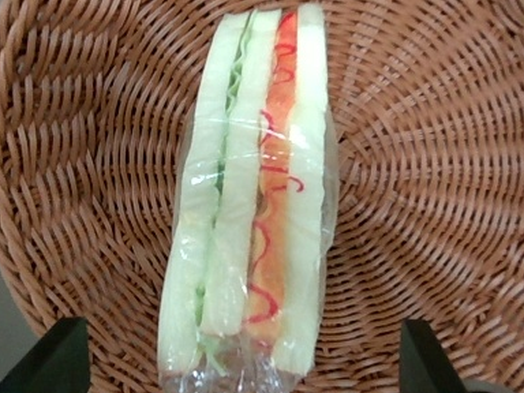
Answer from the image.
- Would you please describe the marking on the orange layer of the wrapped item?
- It has a wavy red squiggle running along it.
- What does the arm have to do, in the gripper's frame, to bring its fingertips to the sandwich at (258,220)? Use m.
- right: 0.003 m, up: 0.031 m, forward: 0.012 m
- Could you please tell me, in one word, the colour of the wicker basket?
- Brown
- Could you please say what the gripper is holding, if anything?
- The gripper does not appear to be holding anything.
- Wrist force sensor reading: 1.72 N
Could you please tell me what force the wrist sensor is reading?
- The wrist force sensor is reading 1.72 N.
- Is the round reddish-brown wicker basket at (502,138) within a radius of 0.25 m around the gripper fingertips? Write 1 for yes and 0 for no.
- 1
